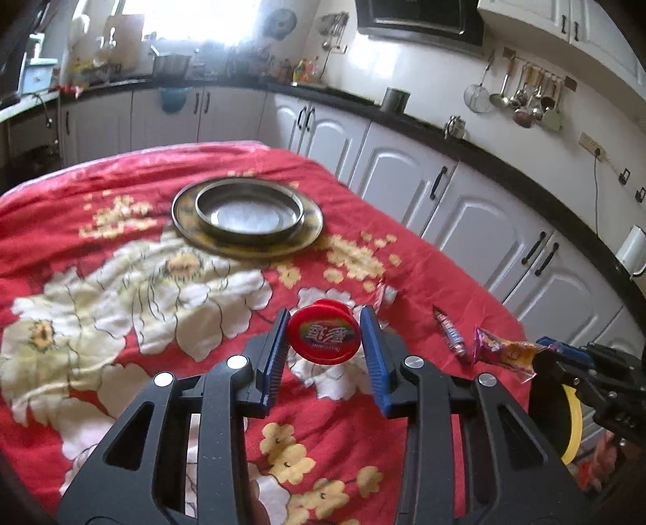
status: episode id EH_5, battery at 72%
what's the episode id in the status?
the episode id is EH_5.

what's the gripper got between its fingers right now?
a round red container

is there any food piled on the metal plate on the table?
no, the metal plate is empty.

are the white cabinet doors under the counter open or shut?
the white cabinet doors are shut.

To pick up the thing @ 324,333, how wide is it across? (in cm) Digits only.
3.3

